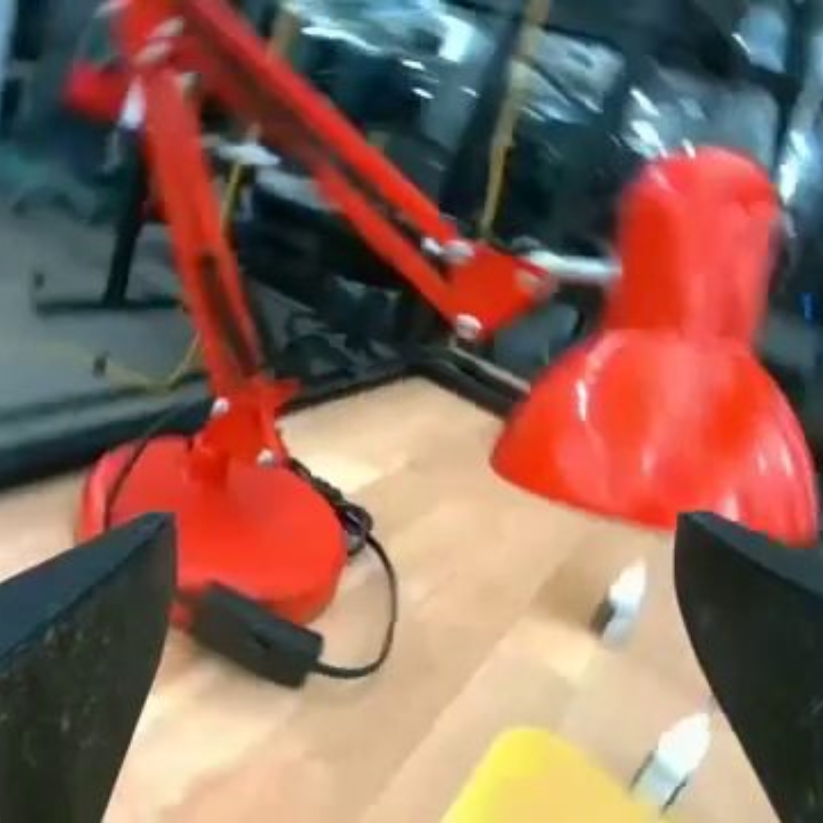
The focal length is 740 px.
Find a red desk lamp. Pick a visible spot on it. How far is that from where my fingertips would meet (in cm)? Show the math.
Where the fingertips would meet: at (404, 549), depth ≈ 11.0 cm
Red desk lamp: at (673, 412), depth ≈ 25.4 cm
Ahead = object depth − fingertip depth = 25.4 − 11.0 = 14.4 cm
Right of the fingertips ≈ 10.6 cm
Down from the fingertips ≈ -2.1 cm
Distance = √(ahead² + right² + down²) = √(14.4² + 10.6² + (-2.1)²) = 18.0 cm
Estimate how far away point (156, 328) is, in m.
2.97
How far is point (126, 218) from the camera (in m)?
2.89
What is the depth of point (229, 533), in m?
0.38
